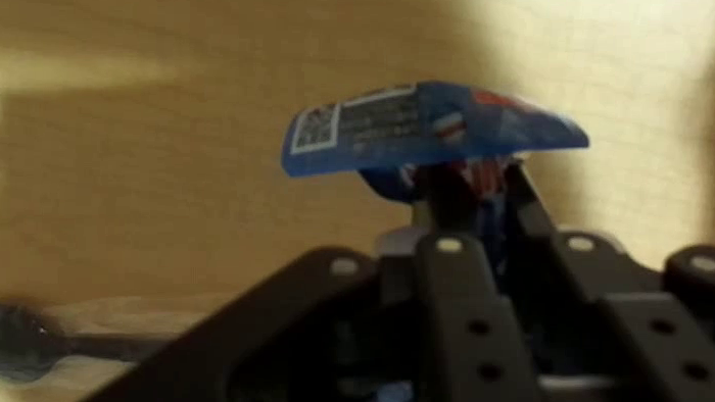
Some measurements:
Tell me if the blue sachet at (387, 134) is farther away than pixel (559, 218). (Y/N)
N
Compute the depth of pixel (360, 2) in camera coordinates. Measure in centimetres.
27.7 centimetres
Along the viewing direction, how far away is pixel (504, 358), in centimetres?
9.5 centimetres
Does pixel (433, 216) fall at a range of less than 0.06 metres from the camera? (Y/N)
N
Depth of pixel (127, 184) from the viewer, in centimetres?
30.7 centimetres
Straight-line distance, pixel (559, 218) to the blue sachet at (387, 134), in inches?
6.0 inches
